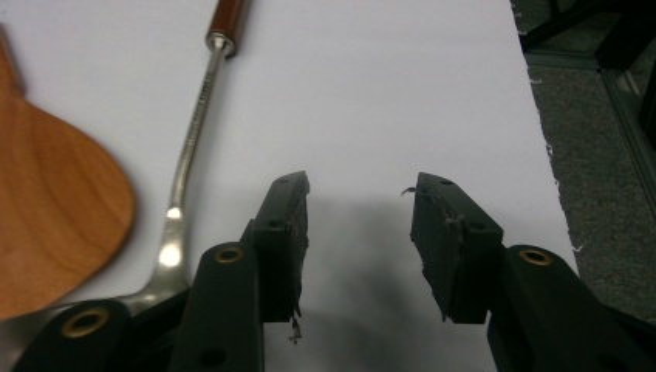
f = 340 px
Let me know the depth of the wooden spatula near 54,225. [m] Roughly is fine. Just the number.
0.13
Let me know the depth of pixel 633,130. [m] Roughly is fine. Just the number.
0.99
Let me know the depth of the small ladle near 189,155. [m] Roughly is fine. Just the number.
0.14
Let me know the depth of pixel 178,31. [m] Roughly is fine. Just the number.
0.21
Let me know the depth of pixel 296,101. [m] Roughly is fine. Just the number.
0.17
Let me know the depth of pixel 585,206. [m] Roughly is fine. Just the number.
0.86
